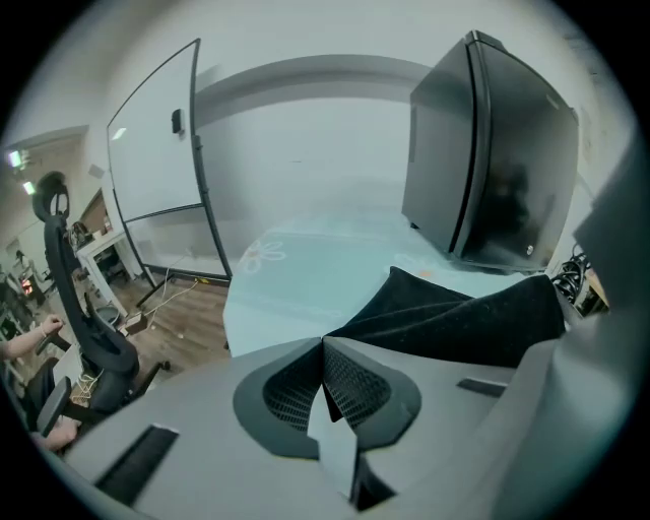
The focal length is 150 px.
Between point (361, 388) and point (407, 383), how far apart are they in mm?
27

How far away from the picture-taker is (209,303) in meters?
1.156

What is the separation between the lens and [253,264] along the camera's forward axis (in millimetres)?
301

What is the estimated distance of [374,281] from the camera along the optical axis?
25.5cm

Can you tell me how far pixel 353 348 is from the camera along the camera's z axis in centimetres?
8.5

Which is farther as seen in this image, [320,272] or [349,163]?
[349,163]

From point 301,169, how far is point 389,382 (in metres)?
0.885

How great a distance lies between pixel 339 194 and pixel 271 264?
635 mm

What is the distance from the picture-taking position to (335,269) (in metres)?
0.286

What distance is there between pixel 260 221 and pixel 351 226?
67.0cm

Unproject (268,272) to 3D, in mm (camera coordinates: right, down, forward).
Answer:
(-104, 23, 278)

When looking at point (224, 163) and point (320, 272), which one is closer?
point (320, 272)

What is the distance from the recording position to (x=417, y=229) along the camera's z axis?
1.526 ft

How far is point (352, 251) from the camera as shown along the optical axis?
1.135ft

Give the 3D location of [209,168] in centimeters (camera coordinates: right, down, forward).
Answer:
(-73.1, -59.3, 75.4)

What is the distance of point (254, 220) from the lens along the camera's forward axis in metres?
0.913

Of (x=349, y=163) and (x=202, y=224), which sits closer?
(x=349, y=163)

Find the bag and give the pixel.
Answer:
(458, 317)
